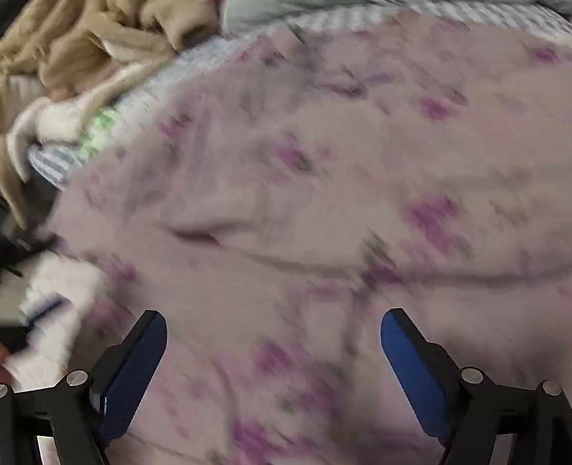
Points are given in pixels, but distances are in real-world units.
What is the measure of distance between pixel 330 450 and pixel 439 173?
0.186 meters

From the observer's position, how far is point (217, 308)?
8.75 inches

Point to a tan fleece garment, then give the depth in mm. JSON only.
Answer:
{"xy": [86, 30], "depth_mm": 570}

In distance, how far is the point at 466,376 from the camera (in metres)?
0.070

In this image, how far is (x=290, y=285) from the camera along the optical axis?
21.9 cm

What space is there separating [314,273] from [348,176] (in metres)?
0.075

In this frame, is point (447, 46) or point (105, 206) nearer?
point (447, 46)

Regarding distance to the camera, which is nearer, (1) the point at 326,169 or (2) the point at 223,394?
(2) the point at 223,394

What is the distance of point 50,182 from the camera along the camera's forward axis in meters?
0.629

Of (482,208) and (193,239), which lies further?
(193,239)

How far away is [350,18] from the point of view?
38.1cm

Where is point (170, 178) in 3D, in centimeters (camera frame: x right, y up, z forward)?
(-11.6, 5.4, 29.8)

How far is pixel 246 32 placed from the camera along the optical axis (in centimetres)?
50.2

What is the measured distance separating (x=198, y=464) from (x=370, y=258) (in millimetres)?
182

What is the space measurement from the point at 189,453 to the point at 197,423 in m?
0.023

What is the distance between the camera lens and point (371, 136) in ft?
0.758

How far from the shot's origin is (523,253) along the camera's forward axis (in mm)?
151

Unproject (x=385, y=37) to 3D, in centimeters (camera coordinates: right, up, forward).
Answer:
(11.5, 21.9, 28.9)
